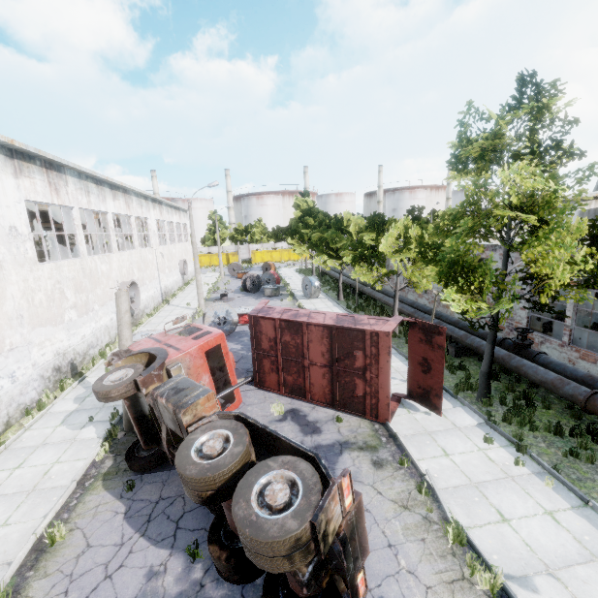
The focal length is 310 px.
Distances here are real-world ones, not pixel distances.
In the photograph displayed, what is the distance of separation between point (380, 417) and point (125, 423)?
8.40 meters

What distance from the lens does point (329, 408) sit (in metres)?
11.0

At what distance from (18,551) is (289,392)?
7.89 metres

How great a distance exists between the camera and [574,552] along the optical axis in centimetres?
594

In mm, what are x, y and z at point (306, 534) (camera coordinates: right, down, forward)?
(95, 2935, 3865)

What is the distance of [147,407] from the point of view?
8.04 m

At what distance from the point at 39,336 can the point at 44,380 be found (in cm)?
181

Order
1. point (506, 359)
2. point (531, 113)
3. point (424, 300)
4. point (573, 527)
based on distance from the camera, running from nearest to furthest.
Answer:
1. point (573, 527)
2. point (531, 113)
3. point (506, 359)
4. point (424, 300)

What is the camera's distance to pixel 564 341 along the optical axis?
505 inches

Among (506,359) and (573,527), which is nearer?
(573,527)

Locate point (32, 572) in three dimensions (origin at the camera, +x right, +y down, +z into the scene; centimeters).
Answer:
(-520, 533, 599)

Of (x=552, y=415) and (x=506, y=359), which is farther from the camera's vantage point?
(x=506, y=359)

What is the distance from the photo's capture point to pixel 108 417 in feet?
36.5

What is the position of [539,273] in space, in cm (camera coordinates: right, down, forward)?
(750, -78, 976)

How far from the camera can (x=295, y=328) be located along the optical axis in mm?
11055

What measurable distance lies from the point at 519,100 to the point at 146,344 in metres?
12.4

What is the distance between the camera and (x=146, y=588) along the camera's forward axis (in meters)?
5.63

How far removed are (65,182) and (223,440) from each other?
16.4 meters

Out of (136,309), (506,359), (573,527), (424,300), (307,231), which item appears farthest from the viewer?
(307,231)

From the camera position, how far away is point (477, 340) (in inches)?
522

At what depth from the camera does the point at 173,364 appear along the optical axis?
8.45m

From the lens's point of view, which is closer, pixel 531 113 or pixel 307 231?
pixel 531 113

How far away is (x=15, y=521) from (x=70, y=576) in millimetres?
2476
